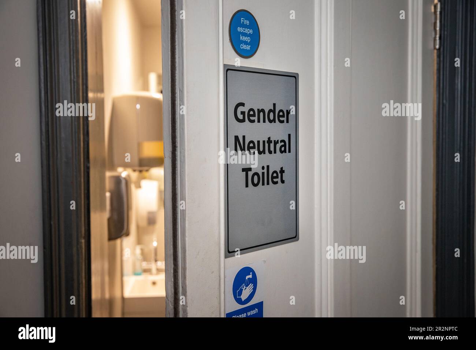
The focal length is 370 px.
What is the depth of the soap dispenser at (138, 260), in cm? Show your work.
Opposite edges: (138, 245), (138, 275)
True span ≈ 22.7 cm
Span in pixels = 275 - 245 = 30 px
Depth = focal length · true span / span in pixels = 370 · 22.7 / 30 = 280.0 cm
